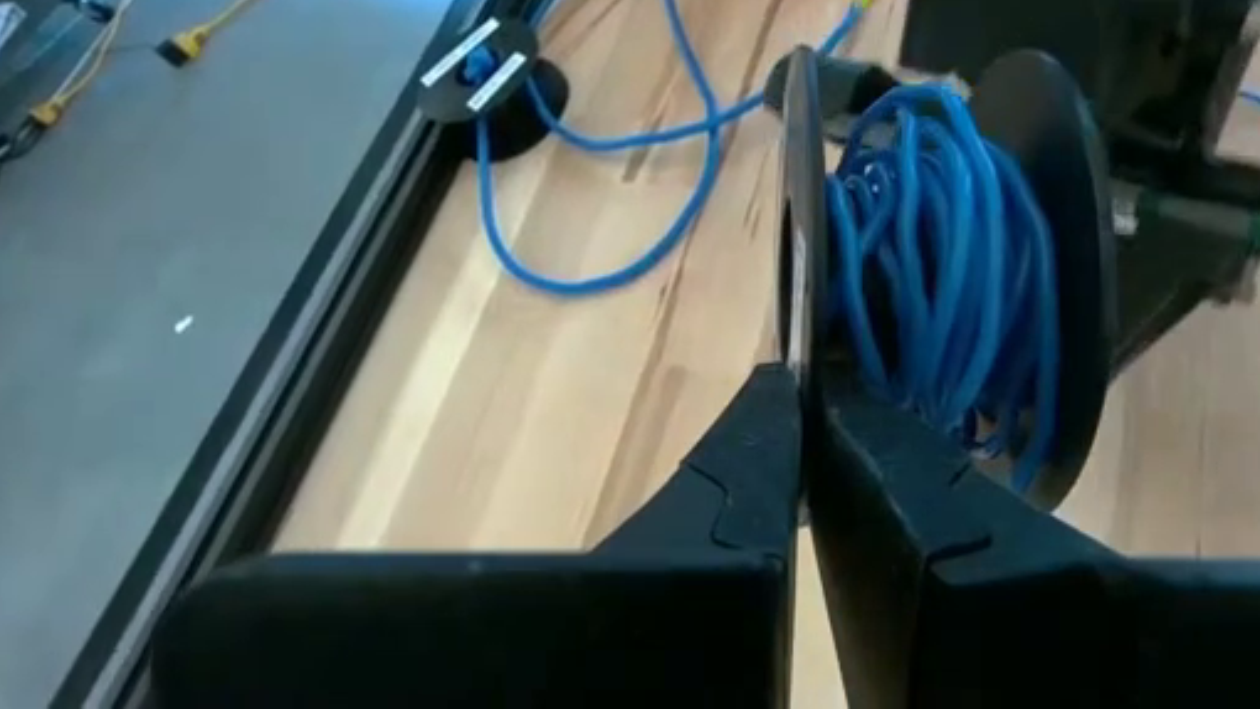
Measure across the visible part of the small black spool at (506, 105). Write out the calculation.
Actual span ≈ 6.4 cm
Edges: (457, 47), (536, 141)
Apparent span = √((536 − 457)² + (141 − 47)²) = 123 px
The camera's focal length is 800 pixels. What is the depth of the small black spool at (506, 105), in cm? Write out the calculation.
Distance = focal length × actual span / apparent span = 800 × 6.4 / 123 = 41.6 cm
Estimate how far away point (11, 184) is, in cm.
239.5
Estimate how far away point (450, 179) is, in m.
0.41
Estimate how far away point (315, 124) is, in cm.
204.9
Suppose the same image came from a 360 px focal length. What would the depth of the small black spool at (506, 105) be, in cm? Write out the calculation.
Distance = focal length × actual span / apparent span = 360 × 6.4 / 123 = 18.7 cm
